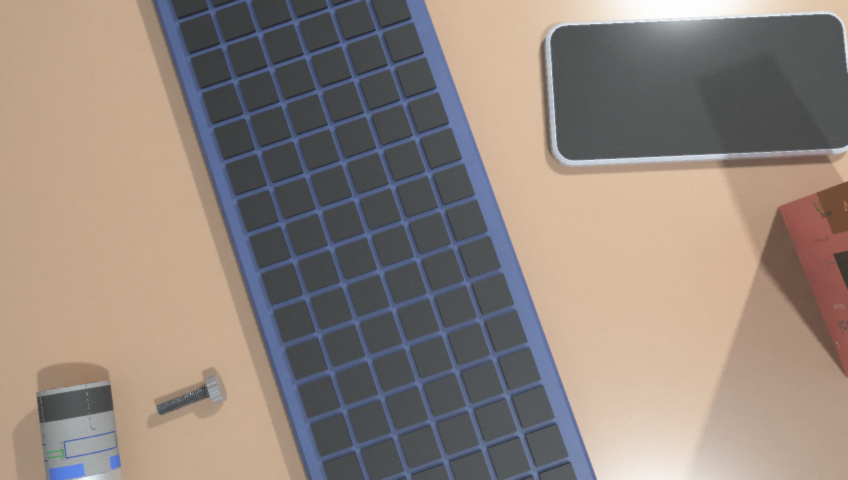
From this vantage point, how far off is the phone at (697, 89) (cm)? roughly 43.6 cm
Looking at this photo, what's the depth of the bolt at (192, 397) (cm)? roughly 41.8 cm
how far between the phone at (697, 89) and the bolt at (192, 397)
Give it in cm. roughly 29.4 cm
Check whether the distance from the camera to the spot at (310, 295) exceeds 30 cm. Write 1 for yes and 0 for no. 1
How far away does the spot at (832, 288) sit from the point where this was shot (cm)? roughly 41.1 cm
